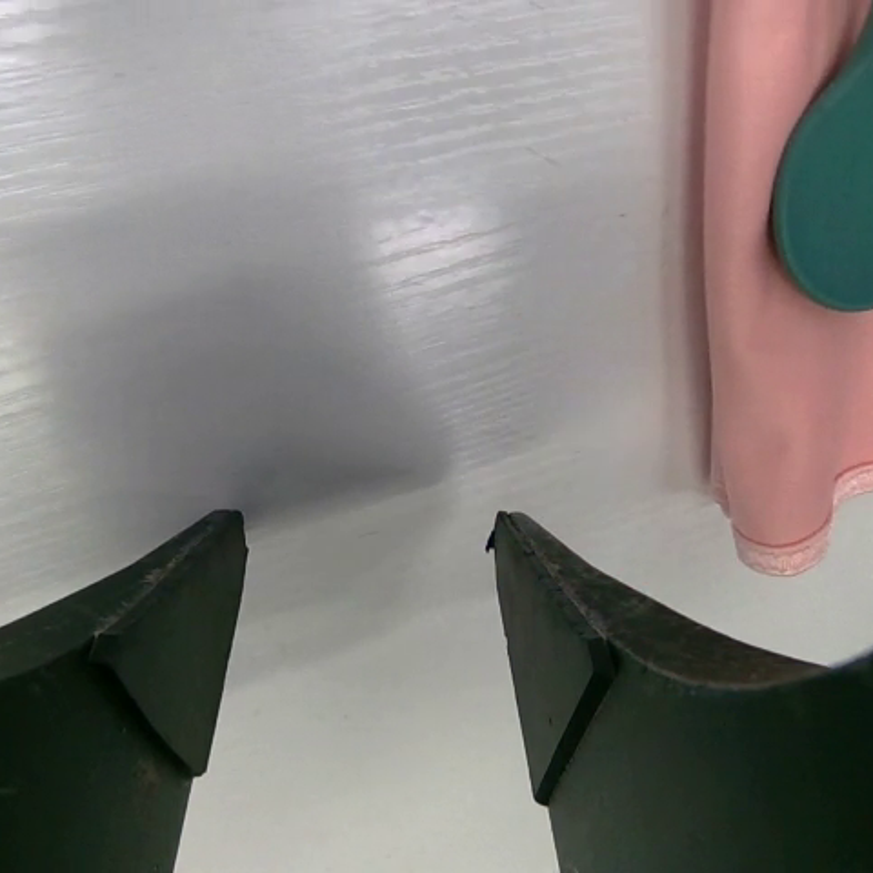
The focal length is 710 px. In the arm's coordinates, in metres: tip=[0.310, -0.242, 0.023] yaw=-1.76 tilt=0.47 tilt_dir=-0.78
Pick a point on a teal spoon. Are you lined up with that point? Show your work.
Teal spoon: at (870, 186)
Where the gripper would land: (355, 495)
Offset right in the image ≈ 0.100 m
Offset up in the image ≈ 0.064 m
Image right, in the arm's axes = (cos(yaw), sin(yaw)) = (cos(-1.76), sin(-1.76)) = (-0.188, -0.982)
Image up, in the arm's axes = (-sin(yaw), cos(yaw)) = (0.982, -0.188)
Move = offset right * image right + offset up * image up = 0.100 * (-0.188, -0.982) + 0.064 * (0.982, -0.188) = (0.044, -0.110) m
New position = tip + move = (0.310, -0.242) + (0.044, -0.110) = (0.354, -0.352) m
Distance to move = sqrt(0.044^2 + (-0.110)^2) = 0.118 m
Lined up (within 0.02 m)? 0.118 >= 0.02, so no
